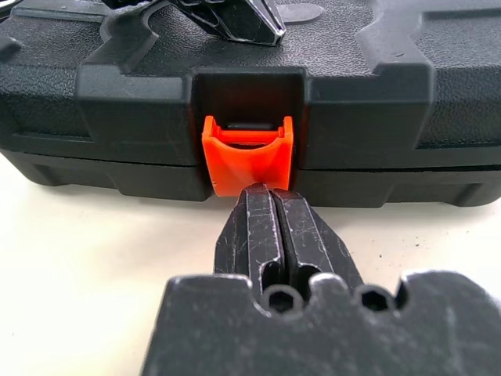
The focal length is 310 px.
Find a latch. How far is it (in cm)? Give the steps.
Position in the image: (246, 153)
Opposite edges: (204, 155), (292, 156)
Size in the image = sqrt((292 - 204)**2 + (156 - 155)**2) = 88 px
Physical size ~ 2.7 cm
Depth = focal length * physical size / size in the image = 310 * 2.7 / 88 = 9.5 cm
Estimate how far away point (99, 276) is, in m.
0.120
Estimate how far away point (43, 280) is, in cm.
12.0
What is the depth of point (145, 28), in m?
0.125
